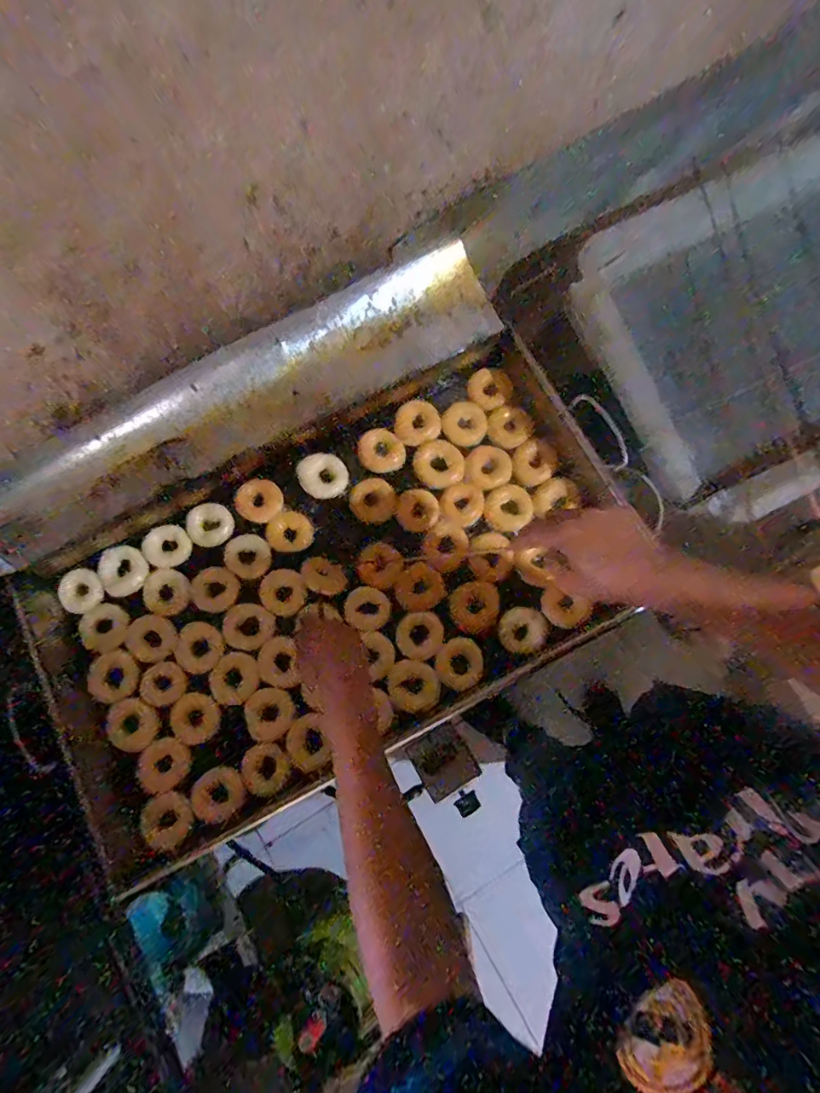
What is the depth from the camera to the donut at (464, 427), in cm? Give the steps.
Edges: (464, 401), (464, 448)
Actual size parallel to the image plane ≈ 7.8 cm
Size in pixels = 448 − 401 = 47 px
Focal length ≈ 490 px
Depth = focal length × actual size / size in pixels = 490 × 7.8 / 47 = 81.3 cm
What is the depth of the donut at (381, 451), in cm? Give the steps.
Edges: (357, 452), (406, 452)
Actual size parallel to the image plane ≈ 8.1 cm
Size in pixels = 406 − 357 = 49 px
Depth = focal length × actual size / size in pixels = 490 × 8.1 / 49 = 81.0 cm
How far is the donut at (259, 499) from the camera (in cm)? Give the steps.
Edges: (234, 501), (284, 501)
Actual size parallel to the image plane ≈ 8.0 cm
Size in pixels = 284 − 234 = 50 px
Depth = focal length × actual size / size in pixels = 490 × 8.0 / 50 = 78.4 cm
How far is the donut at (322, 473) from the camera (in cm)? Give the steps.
Edges: (296, 475), (349, 475)
Actual size parallel to the image plane ≈ 8.6 cm
Size in pixels = 349 − 296 = 53 px
Depth = focal length × actual size / size in pixels = 490 × 8.6 / 53 = 79.5 cm
